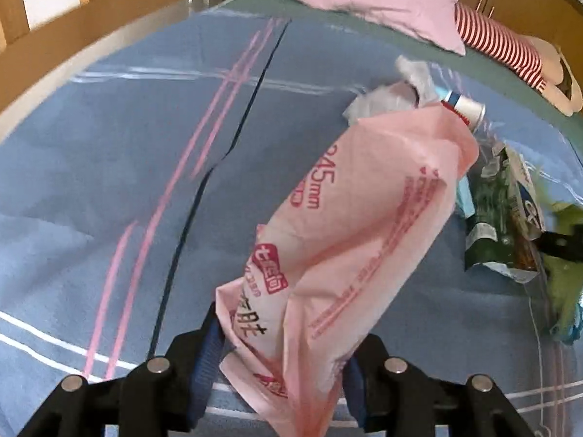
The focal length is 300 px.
<question>Set the gripper width for the pink plastic package: how wide is it? A rough figure will do. Reply in plain English.</question>
<answer>It measures about 0.05 m.</answer>
